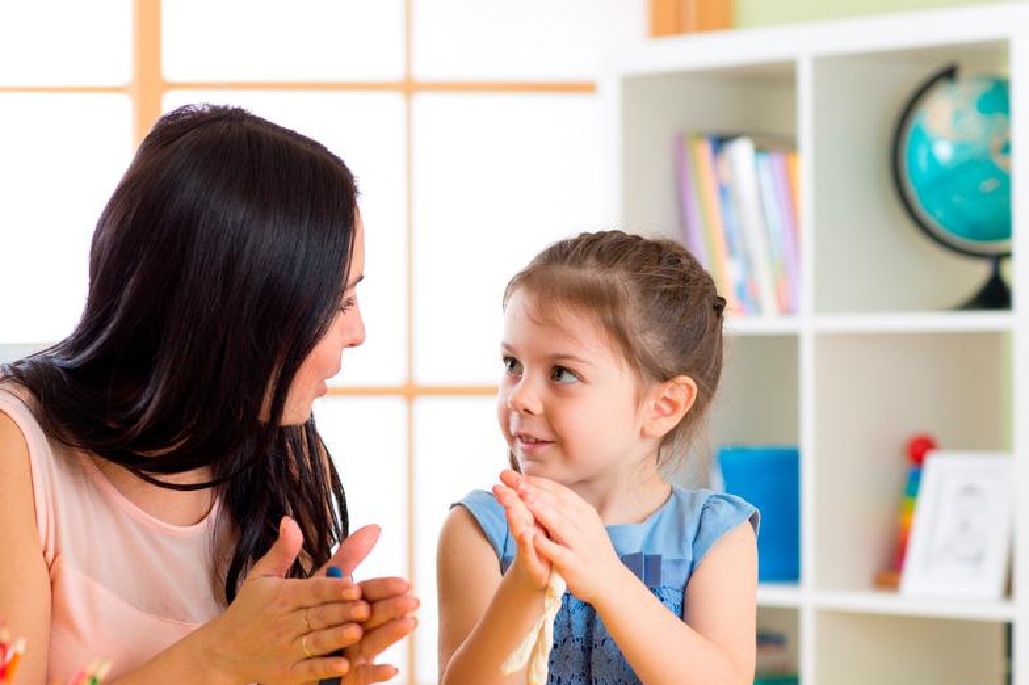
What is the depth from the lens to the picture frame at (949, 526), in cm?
390.2
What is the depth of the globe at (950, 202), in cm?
392.1
